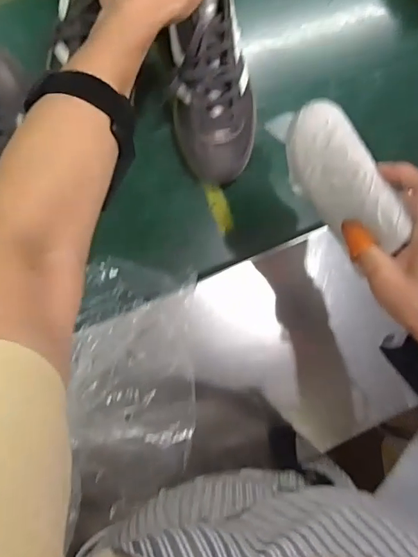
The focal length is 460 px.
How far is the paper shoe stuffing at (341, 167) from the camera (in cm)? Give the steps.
Edges: (300, 108), (392, 254)
True size ≈ 14.7 cm
Apparent size = √((392 - 300)² + (254 - 108)²) = 173 px
Distance = focal length × true size / apparent size = 460 × 14.7 / 173 = 39.1 cm
